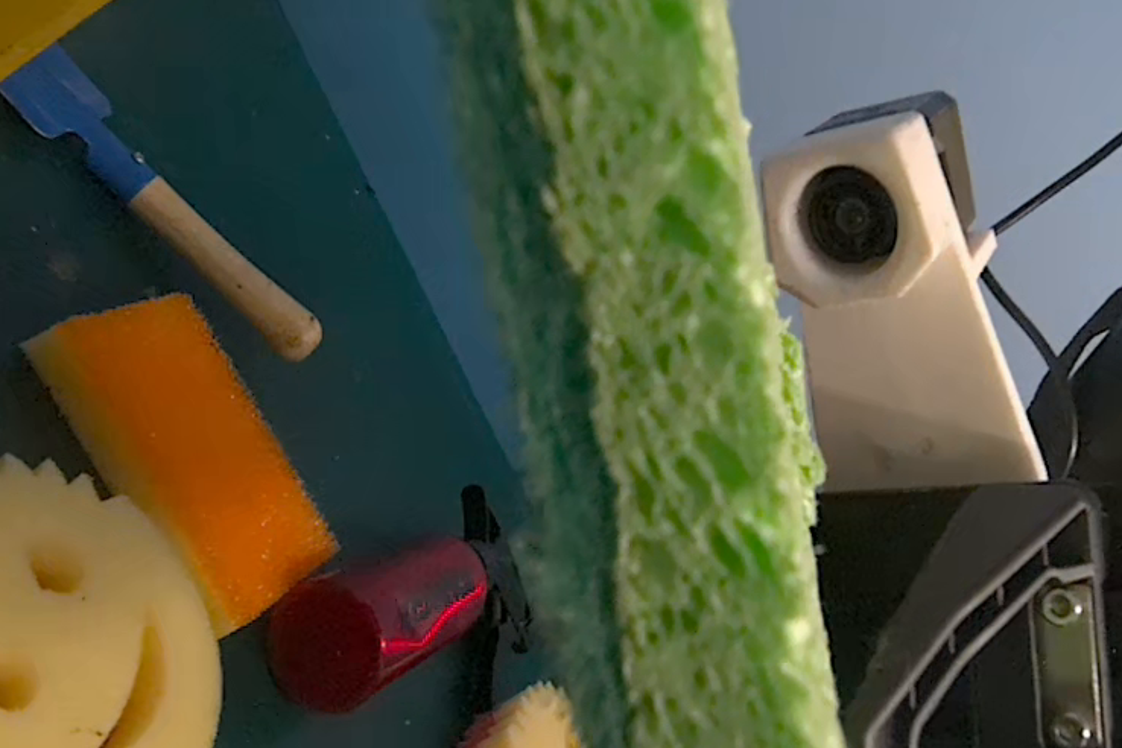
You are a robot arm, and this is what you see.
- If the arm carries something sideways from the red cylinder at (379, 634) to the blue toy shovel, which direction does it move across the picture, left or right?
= left
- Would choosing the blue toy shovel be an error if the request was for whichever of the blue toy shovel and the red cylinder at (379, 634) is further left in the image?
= no
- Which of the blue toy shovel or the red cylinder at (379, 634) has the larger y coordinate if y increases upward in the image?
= the blue toy shovel
